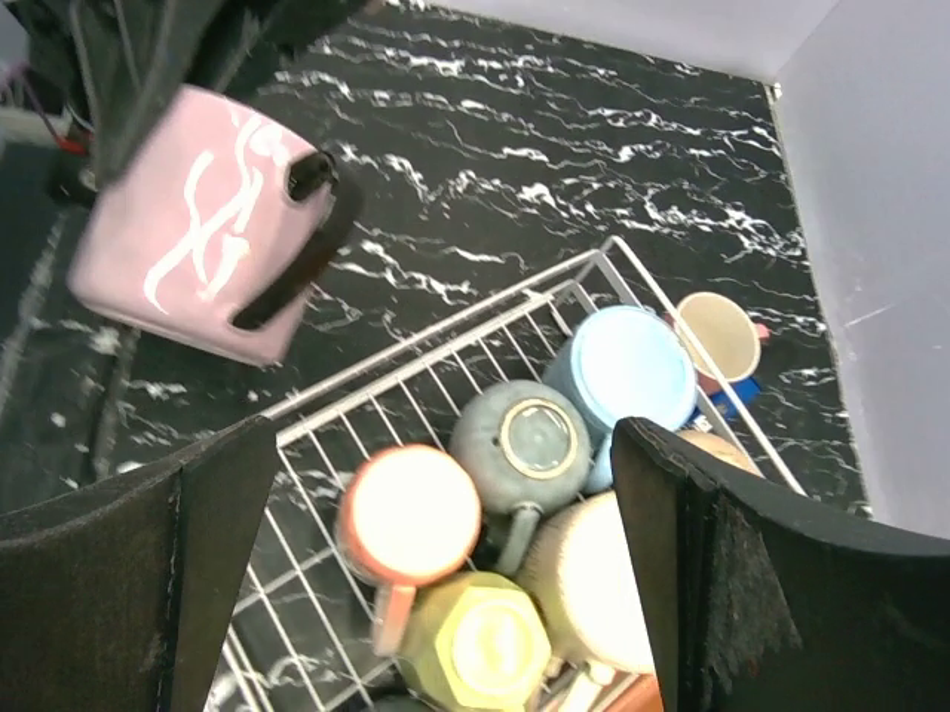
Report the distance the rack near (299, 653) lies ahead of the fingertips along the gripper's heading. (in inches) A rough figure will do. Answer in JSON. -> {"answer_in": 1}
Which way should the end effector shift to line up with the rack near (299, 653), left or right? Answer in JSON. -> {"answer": "left"}
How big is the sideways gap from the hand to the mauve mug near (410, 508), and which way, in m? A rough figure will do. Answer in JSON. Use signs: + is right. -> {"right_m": -0.03}
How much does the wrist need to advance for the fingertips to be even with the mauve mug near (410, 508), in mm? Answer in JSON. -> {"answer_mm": 69}
